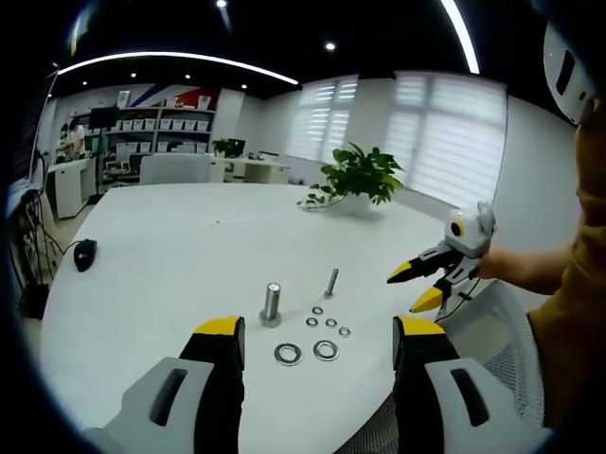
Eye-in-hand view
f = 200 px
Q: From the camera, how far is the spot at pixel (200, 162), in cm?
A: approx. 111.6 cm
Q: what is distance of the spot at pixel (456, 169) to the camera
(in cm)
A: approx. 175.7 cm
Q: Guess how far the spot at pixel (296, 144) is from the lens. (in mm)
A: approx. 3710 mm
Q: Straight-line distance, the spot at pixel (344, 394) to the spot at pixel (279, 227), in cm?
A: approx. 52.5 cm
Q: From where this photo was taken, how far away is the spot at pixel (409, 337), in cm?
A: approx. 7.8 cm
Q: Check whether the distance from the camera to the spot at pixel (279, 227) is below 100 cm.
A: yes
